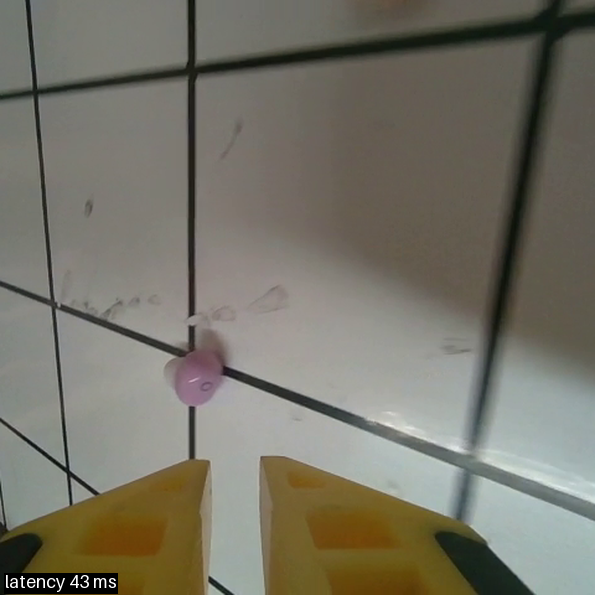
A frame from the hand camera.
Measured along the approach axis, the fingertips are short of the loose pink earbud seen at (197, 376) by 0.075 m.
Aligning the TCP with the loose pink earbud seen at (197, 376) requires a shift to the left.
